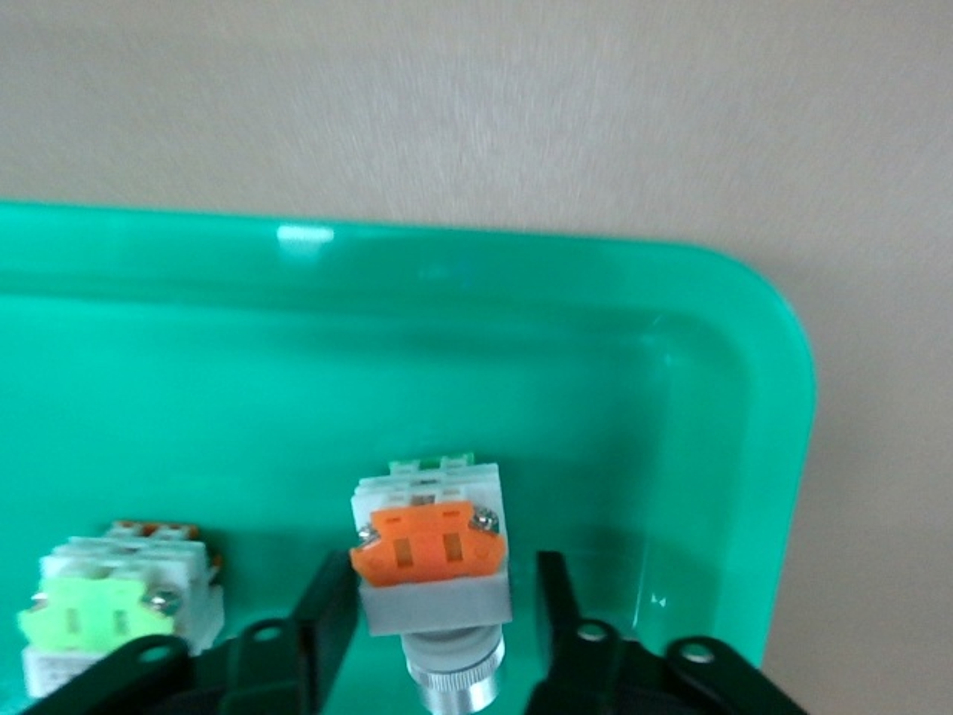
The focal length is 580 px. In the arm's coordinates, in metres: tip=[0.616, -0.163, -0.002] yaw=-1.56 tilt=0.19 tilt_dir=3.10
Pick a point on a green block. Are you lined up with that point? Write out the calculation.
Green block: pixel (109, 614)
Where the gripper would land: (444, 582)
Offset right in the picture: about -0.083 m
Offset up in the picture: about 0.007 m (measured in the arm's xy plane; from this camera angle, the point appears below the landing spot)
Picture right, in the arm's axes = (cos(yaw), sin(yaw)) = (cos(-1.56), sin(-1.56)) = (0.011, -1.000)
Picture up, in the arm's axes = (-sin(yaw), cos(yaw)) = (1.000, 0.011)
Move = offset right * picture right + offset up * picture up = -0.083 * (0.011, -1.000) + 0.007 * (1.000, 0.011) = (0.006, 0.083) m
Target = tip + move = (0.616, -0.163) + (0.006, 0.083) = (0.622, -0.080) m
Distance to move = sqrt(0.006^2 + 0.083^2) = 0.083 m
Lined up (within 0.02 m)? 0.083 >= 0.02, so no
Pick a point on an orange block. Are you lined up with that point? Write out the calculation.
Orange block: pixel (429, 548)
Where the gripper would land: (444, 582)
Offset right in the picture: about -0.001 m
Offset up in the picture: about 0.023 m
Picture right, in the arm's axes = (cos(yaw), sin(yaw)) = (cos(-1.56), sin(-1.56)) = (0.011, -1.000)
Picture up, in the arm's axes = (-sin(yaw), cos(yaw)) = (1.000, 0.011)
Move = offset right * picture right + offset up * picture up = -0.001 * (0.011, -1.000) + 0.023 * (1.000, 0.011) = (0.023, 0.001) m
Target = tip + move = (0.616, -0.163) + (0.023, 0.001) = (0.639, -0.162) m
Distance to move = sqrt(0.023^2 + 0.001^2) = 0.023 m
Lined up (within 0.02 m)? 0.023 >= 0.02, so no
